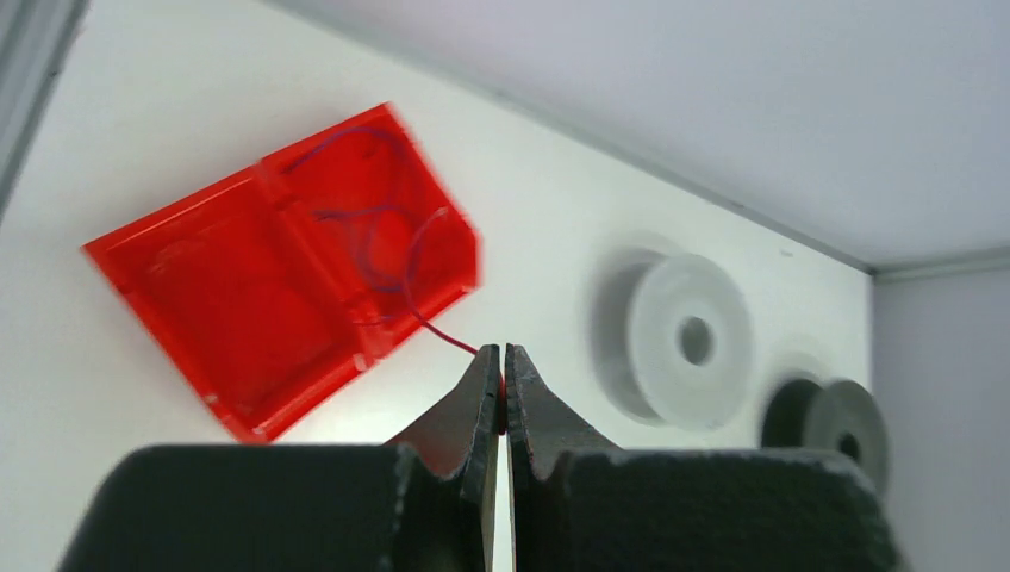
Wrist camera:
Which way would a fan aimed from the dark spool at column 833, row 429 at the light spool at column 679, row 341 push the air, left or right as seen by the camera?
left
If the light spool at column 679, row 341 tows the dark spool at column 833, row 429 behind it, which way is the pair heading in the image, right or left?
left
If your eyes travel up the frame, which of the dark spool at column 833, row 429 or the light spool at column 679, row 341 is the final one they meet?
the light spool
